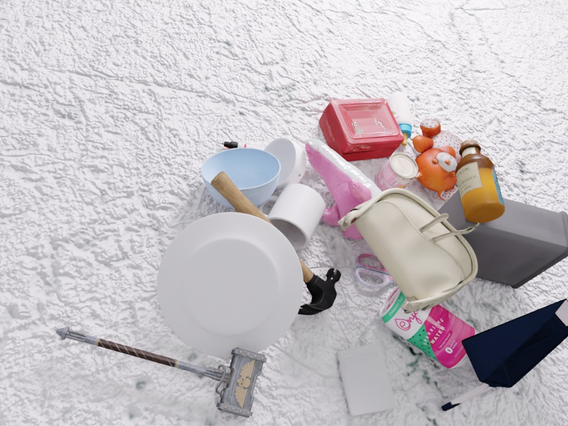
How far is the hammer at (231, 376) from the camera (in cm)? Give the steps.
Opposite edges: (56, 332), (255, 382)
Actual size across the view ≈ 32.1 cm
Apparent size = sqrt((255 - 56)^2 + (382 - 332)^2) = 205 px
Focal length ≈ 550 px
Distance from the camera = focal length * actual size / apparent size = 550 * 32.1 / 205 = 86.1 cm
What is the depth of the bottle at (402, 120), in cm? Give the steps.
Opposite edges: (390, 95), (407, 144)
Actual size across the view ≈ 12.1 cm
Apparent size = sqrt((407 - 390)^2 + (144 - 95)^2) = 52 px
Distance from the camera = focal length * actual size / apparent size = 550 * 12.1 / 52 = 128.0 cm
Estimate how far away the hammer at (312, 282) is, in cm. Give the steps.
Opposite edges: (223, 171), (319, 313)
Actual size across the view ≈ 29.9 cm
Apparent size = sqrt((319 - 223)^2 + (313 - 171)^2) = 171 px
Distance from the camera = focal length * actual size / apparent size = 550 * 29.9 / 171 = 96.2 cm
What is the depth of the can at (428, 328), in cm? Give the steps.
Opposite edges: (386, 301), (465, 354)
Actual size across the view ≈ 17.6 cm
Apparent size = sqrt((465 - 386)^2 + (354 - 301)^2) = 95 px
Distance from the camera = focal length * actual size / apparent size = 550 * 17.6 / 95 = 101.9 cm
